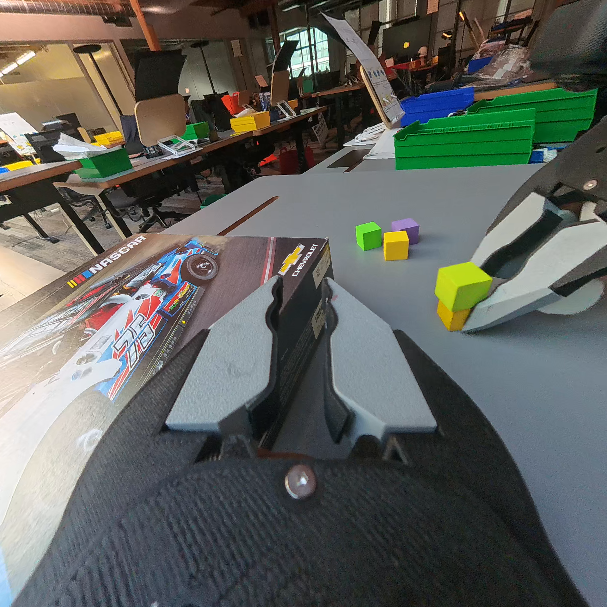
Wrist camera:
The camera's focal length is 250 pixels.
Q: How far away from the viewer does point (228, 342) sit? Reply in plain English.
A: Point (228, 342) sits 3.5 in from the camera.
Q: From this vantage point, how far off is the worktop located at (492, 410)? Reply in plain English.
A: From the viewpoint of this photo, the worktop located at (492, 410) is 6.4 in away.
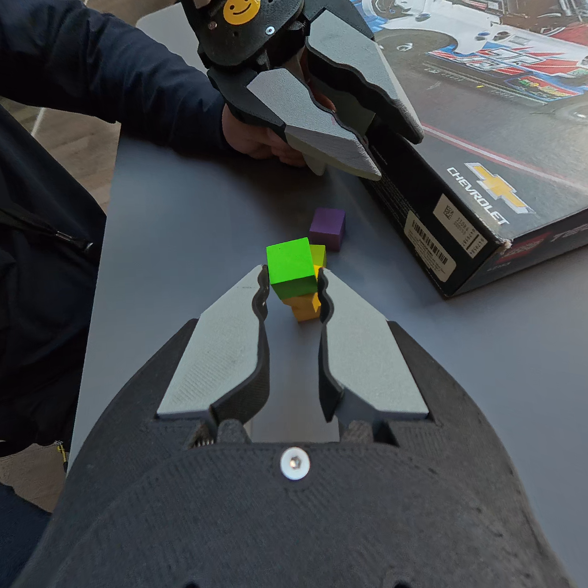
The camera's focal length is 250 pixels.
Q: How far away from the viewer does the yellow cube located at (305, 314) sit? Reply in plain English.
A: The yellow cube located at (305, 314) sits 7.4 in from the camera.
Q: From this vantage point, how far off is point (183, 314)? Reply in plain English.
A: From the viewpoint of this photo, point (183, 314) is 8.8 in away.
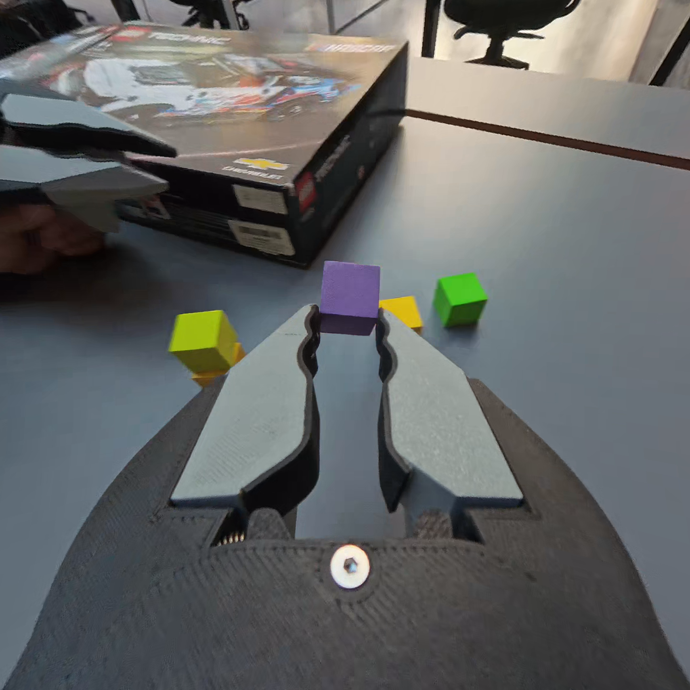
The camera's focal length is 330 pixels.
Q: How far away from the viewer does the purple cube located at (350, 294) sit? Reply in plain English.
A: The purple cube located at (350, 294) sits 5.5 in from the camera.
Q: From this vantage point, how far off is the worktop located at (548, 332)? Reply in plain English.
A: From the viewpoint of this photo, the worktop located at (548, 332) is 8.7 in away.
